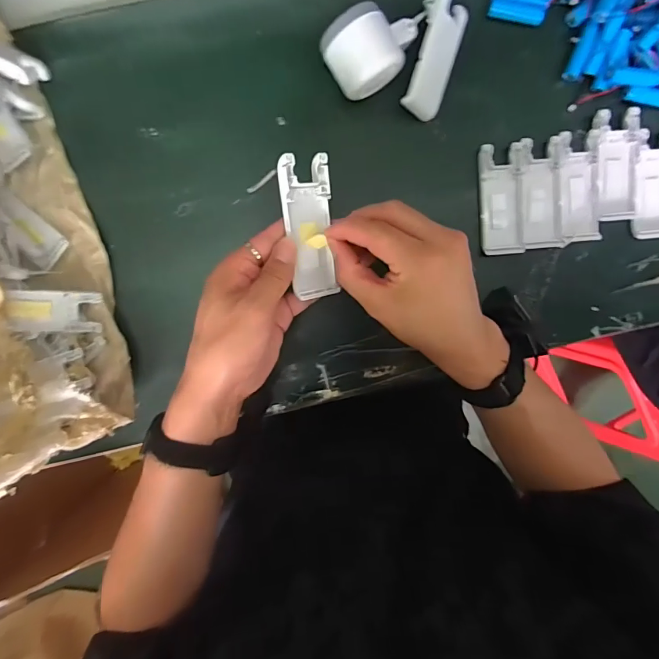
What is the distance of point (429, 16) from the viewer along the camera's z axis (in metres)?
0.383

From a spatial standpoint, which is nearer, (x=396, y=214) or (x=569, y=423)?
(x=396, y=214)

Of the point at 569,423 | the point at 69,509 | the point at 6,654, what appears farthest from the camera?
the point at 6,654

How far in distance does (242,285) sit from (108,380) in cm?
21.3

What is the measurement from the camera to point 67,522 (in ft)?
3.103

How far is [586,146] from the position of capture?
0.428 metres

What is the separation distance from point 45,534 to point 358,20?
1.085m

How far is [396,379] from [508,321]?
134 mm

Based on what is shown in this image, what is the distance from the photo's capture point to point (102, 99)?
0.397 metres

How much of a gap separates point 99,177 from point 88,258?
3.08 inches

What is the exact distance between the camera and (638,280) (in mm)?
458

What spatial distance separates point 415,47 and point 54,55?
0.328 meters

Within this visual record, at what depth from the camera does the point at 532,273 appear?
0.443 meters

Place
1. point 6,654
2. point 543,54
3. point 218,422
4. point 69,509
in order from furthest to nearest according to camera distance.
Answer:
point 6,654 > point 69,509 > point 543,54 > point 218,422

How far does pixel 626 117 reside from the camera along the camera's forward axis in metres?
0.424

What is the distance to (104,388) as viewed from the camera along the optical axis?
418mm

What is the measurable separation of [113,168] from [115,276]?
10.4cm

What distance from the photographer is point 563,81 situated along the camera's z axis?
423mm

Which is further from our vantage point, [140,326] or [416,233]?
[140,326]

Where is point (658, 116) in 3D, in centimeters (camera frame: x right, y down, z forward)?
(32.6, -21.1, 42.6)

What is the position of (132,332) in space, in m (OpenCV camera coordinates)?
(-0.207, 0.003, 0.452)

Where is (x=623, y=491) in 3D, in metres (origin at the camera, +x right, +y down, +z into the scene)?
(0.263, 0.144, 0.383)

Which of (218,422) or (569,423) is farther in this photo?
(569,423)
